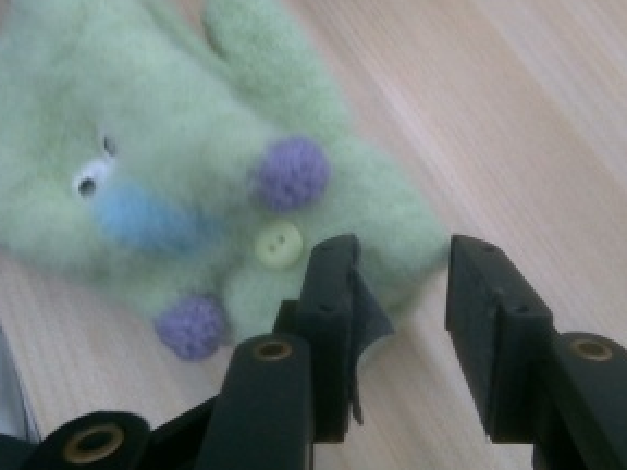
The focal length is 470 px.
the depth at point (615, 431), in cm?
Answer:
Looks like 4.7 cm.
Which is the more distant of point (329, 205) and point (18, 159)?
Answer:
Point (18, 159) sits farther back.
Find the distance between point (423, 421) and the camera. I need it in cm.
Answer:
Maybe 12.9 cm.
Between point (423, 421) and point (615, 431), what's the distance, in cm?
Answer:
Approximately 8.8 cm.
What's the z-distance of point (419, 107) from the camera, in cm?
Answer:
Looks like 15.8 cm.
